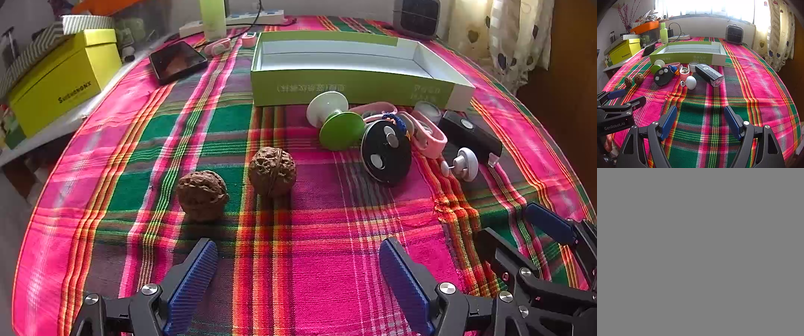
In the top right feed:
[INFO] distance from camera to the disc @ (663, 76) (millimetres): 161
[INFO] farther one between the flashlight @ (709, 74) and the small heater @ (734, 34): small heater
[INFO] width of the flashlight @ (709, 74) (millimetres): 30
